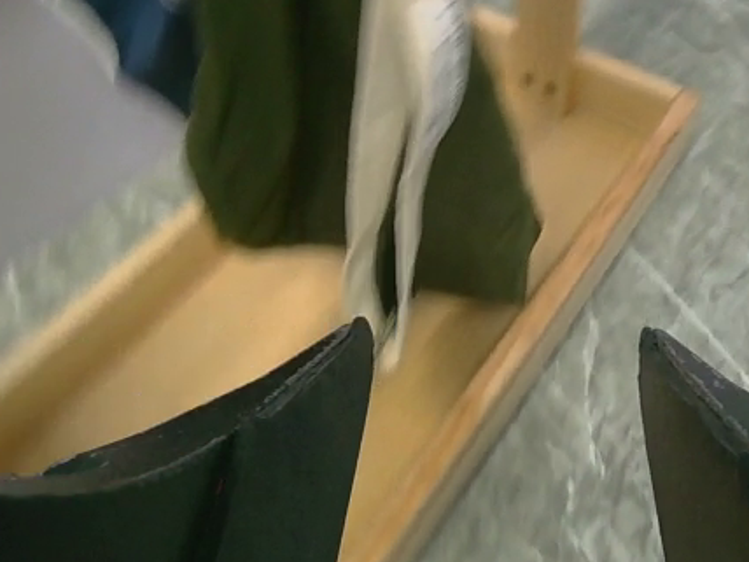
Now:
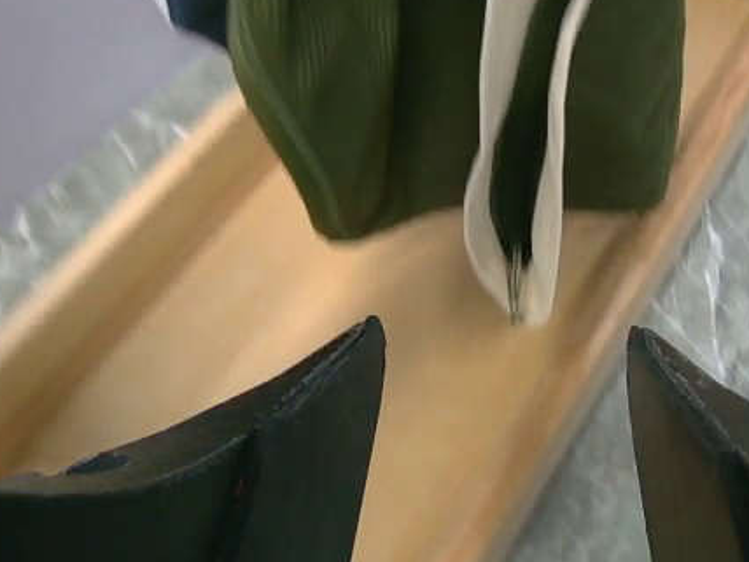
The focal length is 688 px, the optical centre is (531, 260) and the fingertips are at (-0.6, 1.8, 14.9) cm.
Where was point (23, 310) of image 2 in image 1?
[14, 353]
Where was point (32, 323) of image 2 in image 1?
[26, 362]
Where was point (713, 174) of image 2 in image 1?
[594, 273]
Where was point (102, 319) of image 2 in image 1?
[84, 364]
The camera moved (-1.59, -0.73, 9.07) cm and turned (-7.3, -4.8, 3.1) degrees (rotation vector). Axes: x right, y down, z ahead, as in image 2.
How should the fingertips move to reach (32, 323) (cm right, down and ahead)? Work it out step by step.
Same point in image 1: (26, 362)
Lens distortion: small
Corrected for the turn = (26, 362) rotated by (7.3, 4.8, -3.1) degrees = (119, 294)
Disparity in x = 119 − 32 = 87 px
Pixels from centre = 119 − 531 = -412 px
Depth = (focal length × move right − pixels from centre × move ahead) ÷ disparity = (688 × (-1.59) − (-412) × 9.07) ÷ 87 = (-1093.92 − (-3736.84)) ÷ 87 = 2642.92 ÷ 87 = 30.4 cm
Right of the camera ≈ -22.4 cm
Down from the camera ≈ 2.8 cm
Offset = (right, down, depth) − fingertips = (-22.4, 2.8, 30.4) − (-0.6, 1.8, 14.9) = (-21.8, 1.0, 15.5) cm
Would closing now pinch that exact spot? no
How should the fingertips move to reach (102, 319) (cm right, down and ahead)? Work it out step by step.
Same point in image 1: (84, 364)
Lens distortion: small
Corrected for the turn = (84, 364) rotated by (7.3, 4.8, -3.1) degrees = (170, 294)
Disparity in x = 170 − 102 = 68 px
Pixels from centre = 170 − 531 = -361 px
Depth = (focal length × move right − pixels from centre × move ahead) ÷ disparity = (688 × (-1.59) − (-361) × 9.07) ÷ 68 = (-1093.92 − (-3274.27)) ÷ 68 = 2180.35 ÷ 68 = 32.1 cm
Right of the camera ≈ -20.3 cm
Down from the camera ≈ 2.8 cm
Offset = (right, down, depth) − fingertips = (-20.3, 2.8, 32.1) − (-0.6, 1.8, 14.9) = (-19.7, 1.0, 17.2) cm
Would closing now pinch that exact spot? no
